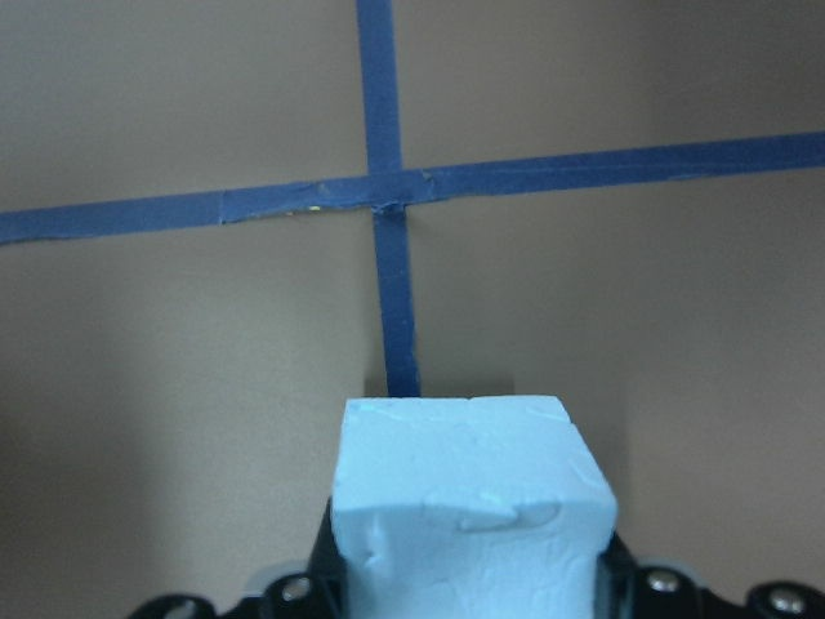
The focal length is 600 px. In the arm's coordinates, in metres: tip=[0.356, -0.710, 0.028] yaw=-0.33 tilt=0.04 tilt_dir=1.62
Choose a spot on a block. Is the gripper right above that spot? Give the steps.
Block: pixel (473, 506)
Where the gripper would land: (459, 525)
Offset right in the image: about 0.001 m
Offset up in the image: about 0.021 m
Image right, in the arm's axes = (cos(yaw), sin(yaw)) = (cos(-0.33), sin(-0.33)) = (0.946, -0.324)
Image up, in the arm's axes = (-sin(yaw), cos(yaw)) = (0.324, 0.946)
Move = offset right * image right + offset up * image up = 0.001 * (0.946, -0.324) + 0.021 * (0.324, 0.946) = (0.008, 0.020) m
Target = tip + move = (0.356, -0.710) + (0.008, 0.020) = (0.364, -0.690) m
Length of the move = sqrt(0.008^2 + 0.020^2) = 0.022 m
Lined up (within 0.02 m)? 0.022 >= 0.02, so no
